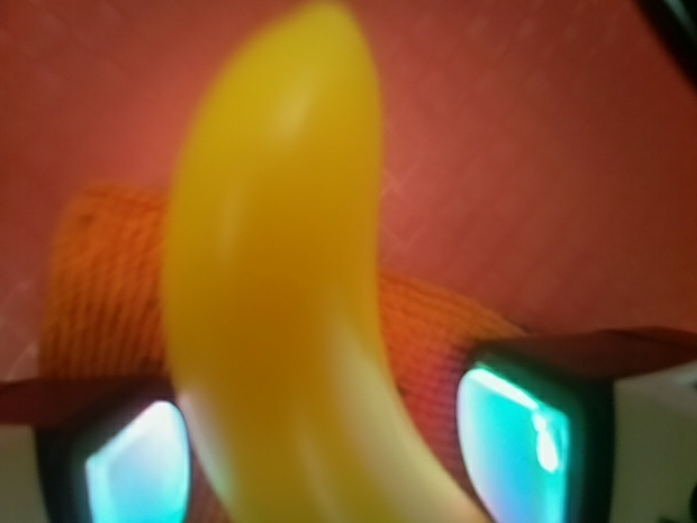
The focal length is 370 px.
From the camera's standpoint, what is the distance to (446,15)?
8.4cm

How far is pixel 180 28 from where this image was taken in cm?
7.6

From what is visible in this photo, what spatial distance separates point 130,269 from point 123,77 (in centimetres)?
4.1

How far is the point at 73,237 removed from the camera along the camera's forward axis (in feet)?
0.237

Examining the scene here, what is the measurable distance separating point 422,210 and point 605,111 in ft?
0.181

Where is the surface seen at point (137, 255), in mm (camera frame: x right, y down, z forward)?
(-43, -1, 73)

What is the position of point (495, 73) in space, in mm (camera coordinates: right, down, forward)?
(35, -44, 87)

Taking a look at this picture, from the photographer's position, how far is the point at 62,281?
0.236 feet

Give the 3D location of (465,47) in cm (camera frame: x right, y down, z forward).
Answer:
(2.7, -5.0, 8.6)

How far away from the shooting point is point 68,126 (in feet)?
0.233

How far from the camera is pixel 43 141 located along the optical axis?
70 mm

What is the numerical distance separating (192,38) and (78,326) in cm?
6.6

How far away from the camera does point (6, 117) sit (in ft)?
0.223

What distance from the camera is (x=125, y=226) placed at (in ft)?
0.243

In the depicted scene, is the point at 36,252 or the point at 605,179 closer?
the point at 36,252

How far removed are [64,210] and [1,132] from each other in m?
0.022

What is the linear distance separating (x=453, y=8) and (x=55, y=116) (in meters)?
0.091

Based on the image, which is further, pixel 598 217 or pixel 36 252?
pixel 598 217

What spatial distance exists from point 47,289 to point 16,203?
19 mm

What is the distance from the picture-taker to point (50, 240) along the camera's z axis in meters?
0.071
